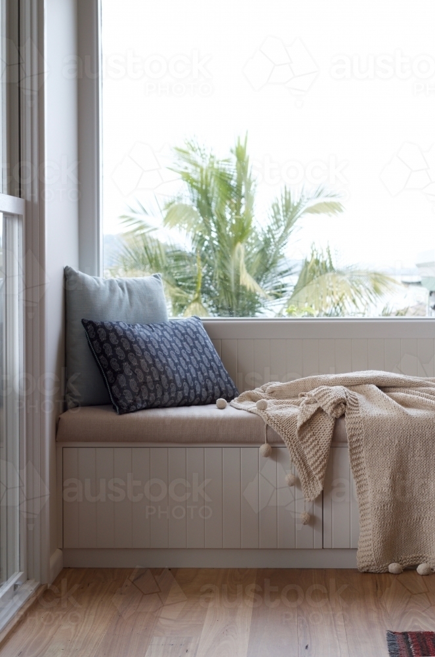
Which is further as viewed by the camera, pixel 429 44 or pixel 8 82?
pixel 429 44

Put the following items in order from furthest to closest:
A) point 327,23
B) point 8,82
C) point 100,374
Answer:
point 327,23, point 100,374, point 8,82

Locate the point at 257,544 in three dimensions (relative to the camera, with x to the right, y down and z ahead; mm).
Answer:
(134, 725, 2180)

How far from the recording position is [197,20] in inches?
112

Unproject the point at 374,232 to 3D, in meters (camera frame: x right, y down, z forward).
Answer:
(0.70, -0.42, 2.89)

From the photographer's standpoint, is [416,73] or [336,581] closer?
[336,581]

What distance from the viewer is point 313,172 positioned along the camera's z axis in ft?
9.43

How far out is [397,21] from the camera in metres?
2.82

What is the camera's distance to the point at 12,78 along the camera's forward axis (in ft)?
6.42

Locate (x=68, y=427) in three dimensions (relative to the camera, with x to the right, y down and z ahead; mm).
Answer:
(-505, 335, 2205)

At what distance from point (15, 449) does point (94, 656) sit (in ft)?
2.09

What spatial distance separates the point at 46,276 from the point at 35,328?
0.19 metres

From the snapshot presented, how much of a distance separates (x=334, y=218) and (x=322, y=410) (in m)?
1.05

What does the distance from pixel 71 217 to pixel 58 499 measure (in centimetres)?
110

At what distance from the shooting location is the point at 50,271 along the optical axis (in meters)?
2.19

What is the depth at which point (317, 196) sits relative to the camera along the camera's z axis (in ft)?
9.46

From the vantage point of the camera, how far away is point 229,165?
2.88 meters

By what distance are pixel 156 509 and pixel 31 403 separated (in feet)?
1.81

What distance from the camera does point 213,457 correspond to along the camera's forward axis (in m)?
2.20

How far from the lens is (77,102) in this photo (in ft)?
9.03

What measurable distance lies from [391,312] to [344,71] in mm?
1076

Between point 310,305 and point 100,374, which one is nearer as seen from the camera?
point 100,374

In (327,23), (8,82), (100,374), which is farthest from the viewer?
(327,23)
